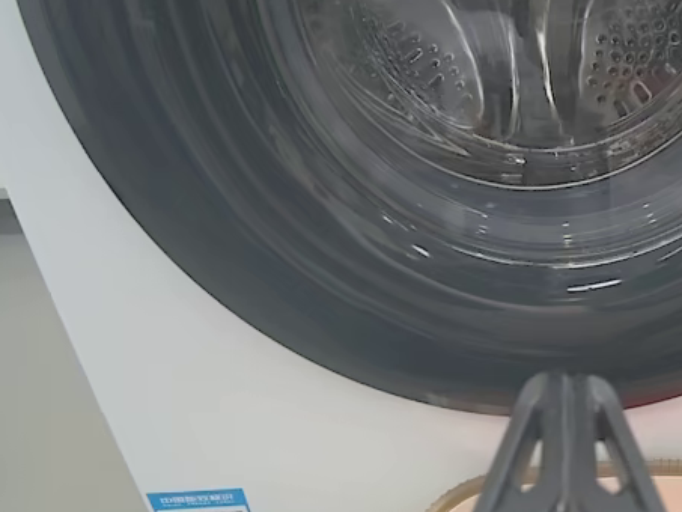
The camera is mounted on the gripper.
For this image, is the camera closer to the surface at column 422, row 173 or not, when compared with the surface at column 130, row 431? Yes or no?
yes
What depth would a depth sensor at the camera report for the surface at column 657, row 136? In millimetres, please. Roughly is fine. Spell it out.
four hundred fifteen millimetres
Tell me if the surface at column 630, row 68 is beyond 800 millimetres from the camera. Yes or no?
no
